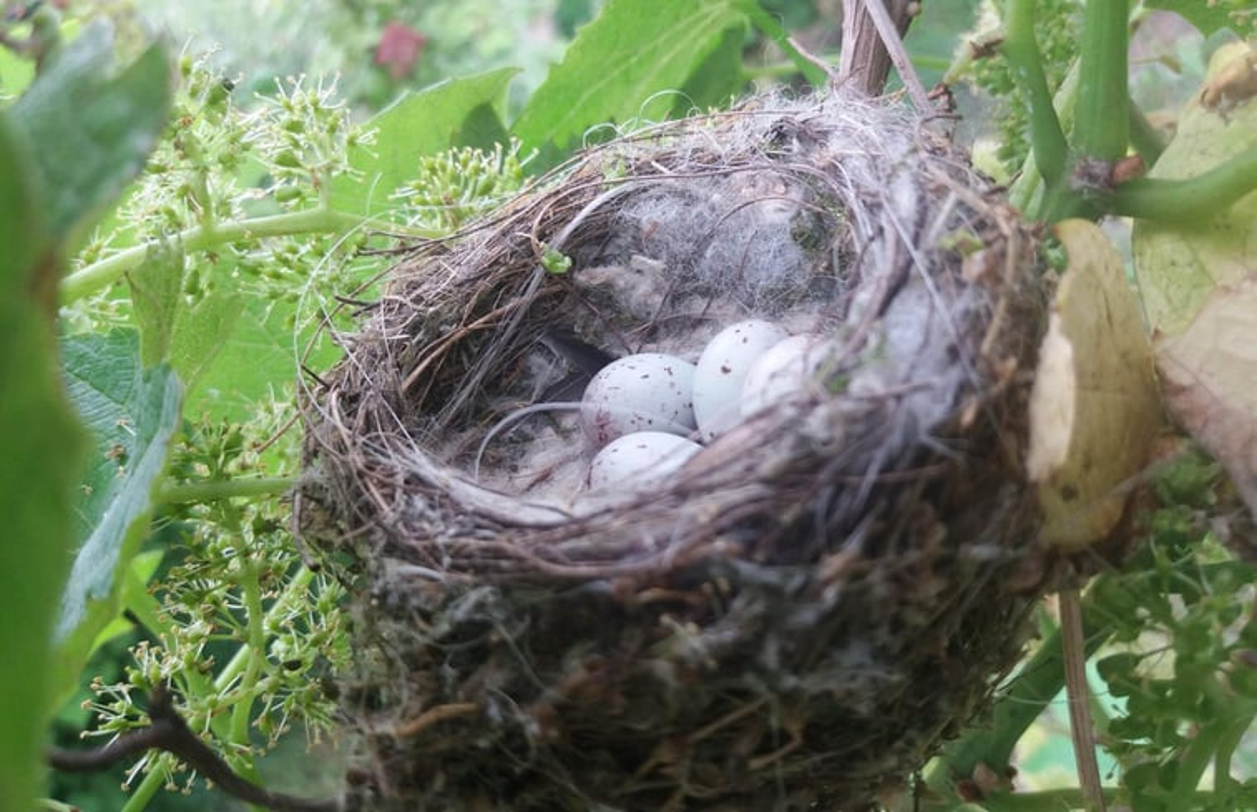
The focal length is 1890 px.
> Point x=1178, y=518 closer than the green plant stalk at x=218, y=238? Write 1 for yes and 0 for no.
1
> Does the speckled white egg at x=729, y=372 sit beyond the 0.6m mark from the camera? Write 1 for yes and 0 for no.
0
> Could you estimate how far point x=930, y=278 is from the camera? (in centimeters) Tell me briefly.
Point x=930, y=278 sits 23.1cm from the camera.
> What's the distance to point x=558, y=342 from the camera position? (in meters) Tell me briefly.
The distance from the camera to point x=558, y=342 is 0.316m.
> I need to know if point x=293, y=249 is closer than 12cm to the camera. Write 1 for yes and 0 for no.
0
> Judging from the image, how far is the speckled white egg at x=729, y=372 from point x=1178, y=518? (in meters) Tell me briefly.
The direct distance between the speckled white egg at x=729, y=372 and point x=1178, y=518 works out to 0.081m.
